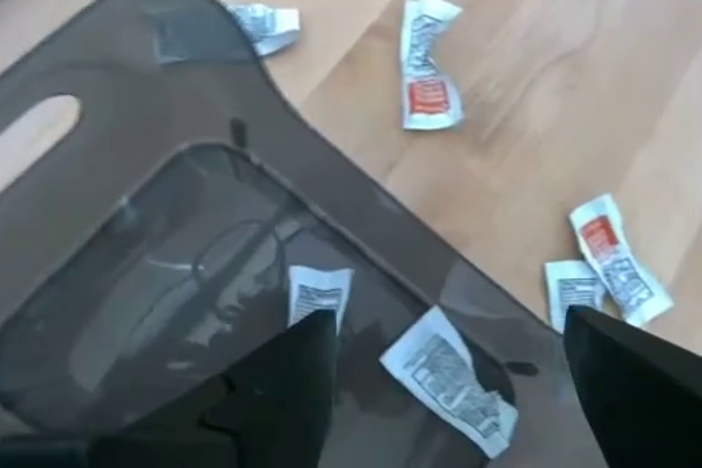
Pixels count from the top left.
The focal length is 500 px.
From the hand camera's perspective, the small white packet located at (425, 360) is offset from the gripper centerline by two inches down.
Straight-line range from the fingertips to the red-printed packet located at (433, 103): five inches.
The axial distance from the jaws to the small white packet located at (425, 360) is three inches.
